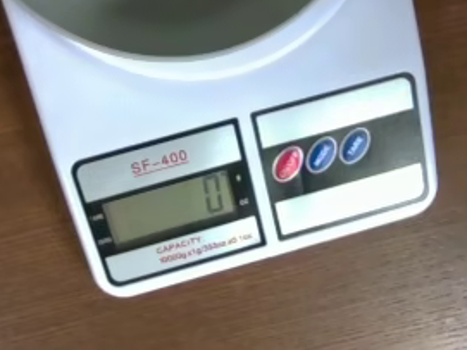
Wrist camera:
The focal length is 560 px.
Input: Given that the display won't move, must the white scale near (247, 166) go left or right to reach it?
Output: Left.
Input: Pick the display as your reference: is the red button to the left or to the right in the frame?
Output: Right.
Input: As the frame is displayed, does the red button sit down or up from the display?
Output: Up.
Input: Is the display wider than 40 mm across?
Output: No.
